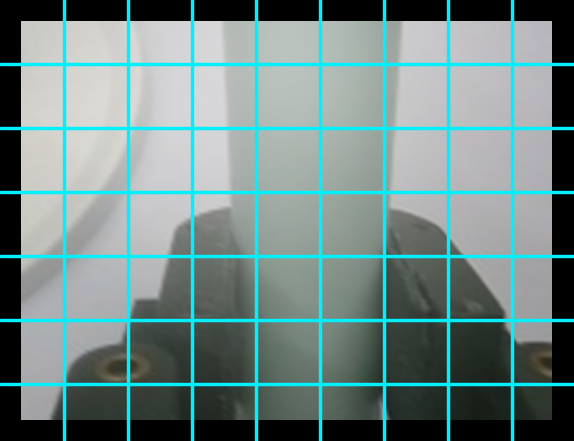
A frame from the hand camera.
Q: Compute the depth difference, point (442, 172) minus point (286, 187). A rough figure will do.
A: around 16 cm
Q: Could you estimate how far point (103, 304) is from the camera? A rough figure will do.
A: around 22 cm
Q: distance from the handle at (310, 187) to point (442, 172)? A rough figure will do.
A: around 17 cm
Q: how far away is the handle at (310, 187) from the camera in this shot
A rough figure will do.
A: around 8 cm
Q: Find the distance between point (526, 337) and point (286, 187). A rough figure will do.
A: around 15 cm
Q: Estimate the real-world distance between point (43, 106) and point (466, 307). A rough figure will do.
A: around 21 cm
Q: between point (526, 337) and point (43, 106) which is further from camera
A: point (43, 106)
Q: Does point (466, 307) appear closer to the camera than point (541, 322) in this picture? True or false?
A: true
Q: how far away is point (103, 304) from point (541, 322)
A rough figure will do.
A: around 14 cm
